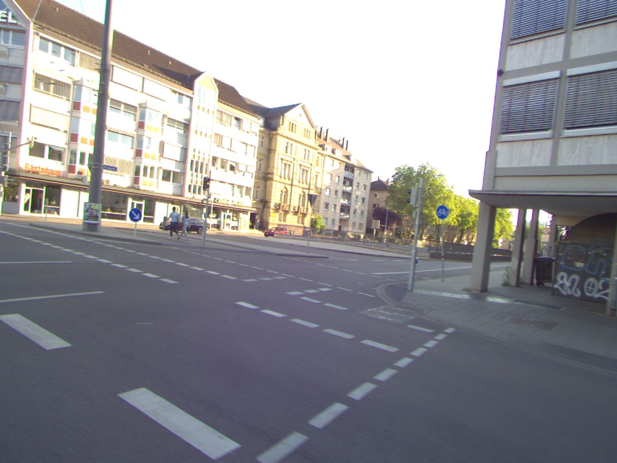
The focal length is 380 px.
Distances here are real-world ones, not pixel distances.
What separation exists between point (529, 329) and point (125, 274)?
919 centimetres

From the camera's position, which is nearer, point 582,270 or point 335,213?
point 582,270

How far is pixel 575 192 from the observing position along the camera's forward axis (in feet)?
32.4

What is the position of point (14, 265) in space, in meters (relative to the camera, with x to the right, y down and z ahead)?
(-6.57, 0.73, 8.28)

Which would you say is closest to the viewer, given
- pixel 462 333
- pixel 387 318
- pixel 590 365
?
pixel 590 365

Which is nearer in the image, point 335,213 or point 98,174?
point 98,174

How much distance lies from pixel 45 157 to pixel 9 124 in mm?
3708

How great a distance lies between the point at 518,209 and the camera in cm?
1315

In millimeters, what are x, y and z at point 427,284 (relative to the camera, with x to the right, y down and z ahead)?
(4694, 2022, 15206)

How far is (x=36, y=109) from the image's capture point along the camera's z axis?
34.4 metres

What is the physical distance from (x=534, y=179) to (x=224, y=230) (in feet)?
147

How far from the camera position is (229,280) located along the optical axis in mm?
10087

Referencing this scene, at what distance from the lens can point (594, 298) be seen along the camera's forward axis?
13.5 m

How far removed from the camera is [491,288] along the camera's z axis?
1517 cm

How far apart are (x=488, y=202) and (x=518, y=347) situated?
637 cm

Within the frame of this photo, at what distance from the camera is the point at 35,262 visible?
8977 mm

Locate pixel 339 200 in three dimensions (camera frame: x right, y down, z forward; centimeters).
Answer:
(644, -610, 7962)

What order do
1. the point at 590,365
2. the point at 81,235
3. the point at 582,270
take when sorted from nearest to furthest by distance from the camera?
the point at 590,365 → the point at 582,270 → the point at 81,235

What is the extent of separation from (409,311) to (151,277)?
6243mm

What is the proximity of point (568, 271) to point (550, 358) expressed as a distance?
9.47 metres

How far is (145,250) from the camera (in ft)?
47.3

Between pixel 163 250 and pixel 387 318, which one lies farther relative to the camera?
pixel 163 250

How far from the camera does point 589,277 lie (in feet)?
44.8
